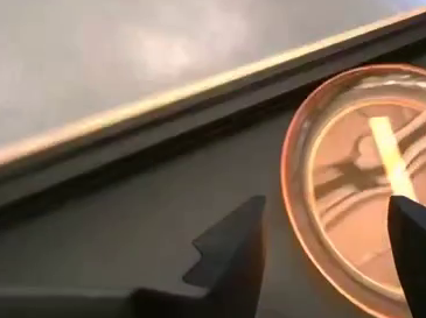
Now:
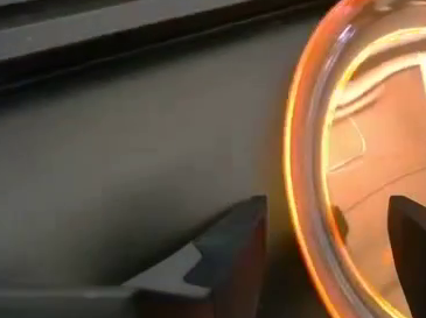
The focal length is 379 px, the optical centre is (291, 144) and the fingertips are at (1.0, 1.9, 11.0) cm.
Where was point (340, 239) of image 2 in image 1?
[326, 234]
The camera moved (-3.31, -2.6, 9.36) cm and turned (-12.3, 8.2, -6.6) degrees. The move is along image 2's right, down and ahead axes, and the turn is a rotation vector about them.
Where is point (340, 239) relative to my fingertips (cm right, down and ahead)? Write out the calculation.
Match in image 1: (326, 234)
Lens distortion: small
With the camera's turn undone = (326, 234) rotated by (12.3, -8.2, 6.6) degrees = (266, 151)
Shift in y = 151 - 239 = -88 px
Pixels from centre = 151 - 144 = 7 px
Depth = (focal length * move down - pixels from centre * move ahead) / shift = (379 * (-2.6) - 7 * 9.36) / (-88) = (-985.4 - 65.52) / (-88) = -1050.92 / (-88) = 11.9 cm
Right of the camera = (x - centre x) * depth / focal length = (340 - 291) * 11.9 / 379 = 1.5 cm
Down from the camera = (y - centre y) * depth / focal length = (239 - 144) * 11.9 / 379 = 3.0 cm
From the fingertips = (right, down, depth) - fingertips = (1.5, 3.0, 11.9) - (1.0, 1.9, 11.0) = (0.5, 1.1, 0.9) cm
Between the fingers? maybe
